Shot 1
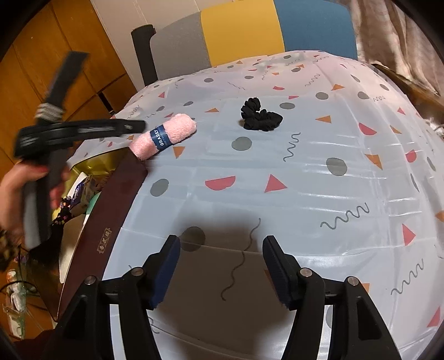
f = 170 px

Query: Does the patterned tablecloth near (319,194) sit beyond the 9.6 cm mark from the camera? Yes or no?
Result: Yes.
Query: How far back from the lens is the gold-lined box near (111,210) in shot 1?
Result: 19.0 cm.
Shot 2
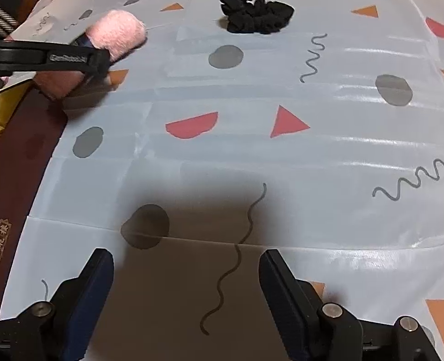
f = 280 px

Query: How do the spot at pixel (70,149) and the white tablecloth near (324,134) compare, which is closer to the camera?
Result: The white tablecloth near (324,134).
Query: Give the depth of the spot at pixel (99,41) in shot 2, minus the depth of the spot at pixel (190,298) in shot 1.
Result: 9.1 cm.
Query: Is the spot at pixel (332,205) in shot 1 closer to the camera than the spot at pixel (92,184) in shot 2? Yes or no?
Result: Yes.
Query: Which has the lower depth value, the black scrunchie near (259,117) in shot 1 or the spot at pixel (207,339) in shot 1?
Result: The spot at pixel (207,339) in shot 1.
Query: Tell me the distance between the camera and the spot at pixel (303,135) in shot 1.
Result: 22.8 cm.
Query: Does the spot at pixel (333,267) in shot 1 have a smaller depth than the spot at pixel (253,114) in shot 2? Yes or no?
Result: Yes.
